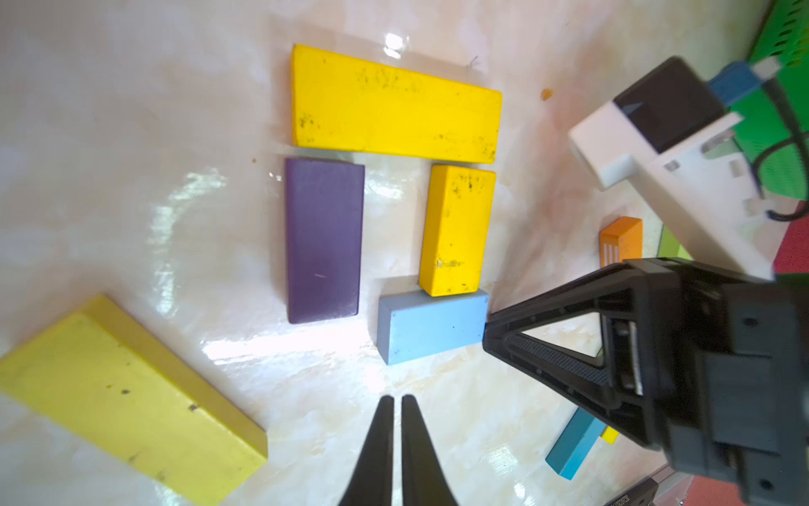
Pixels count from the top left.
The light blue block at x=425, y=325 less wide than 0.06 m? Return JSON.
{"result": true}
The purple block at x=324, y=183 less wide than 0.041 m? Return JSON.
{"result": true}
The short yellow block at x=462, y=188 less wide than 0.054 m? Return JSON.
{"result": true}
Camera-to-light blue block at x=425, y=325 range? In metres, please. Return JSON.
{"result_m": 0.141}
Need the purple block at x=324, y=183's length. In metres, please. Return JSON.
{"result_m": 0.059}
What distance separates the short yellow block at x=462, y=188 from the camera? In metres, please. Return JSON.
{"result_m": 0.132}
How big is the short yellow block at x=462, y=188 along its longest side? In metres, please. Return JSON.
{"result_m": 0.058}
